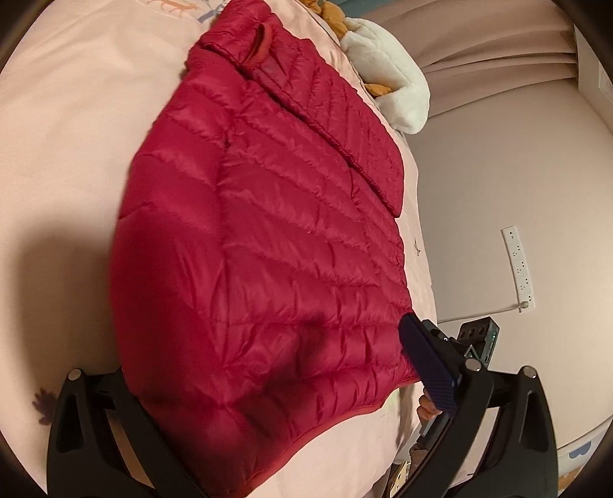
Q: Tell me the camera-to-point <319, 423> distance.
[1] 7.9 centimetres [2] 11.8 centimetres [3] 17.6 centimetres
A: 2
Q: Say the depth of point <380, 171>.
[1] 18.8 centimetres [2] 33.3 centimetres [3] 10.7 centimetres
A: 2
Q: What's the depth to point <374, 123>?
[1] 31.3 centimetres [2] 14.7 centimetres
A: 1
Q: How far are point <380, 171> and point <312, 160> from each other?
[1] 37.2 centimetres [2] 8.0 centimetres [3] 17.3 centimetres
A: 3
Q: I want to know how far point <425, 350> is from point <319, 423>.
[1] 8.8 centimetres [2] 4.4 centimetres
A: 1
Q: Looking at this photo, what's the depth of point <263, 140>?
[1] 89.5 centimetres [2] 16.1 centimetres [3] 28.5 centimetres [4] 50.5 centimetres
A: 2
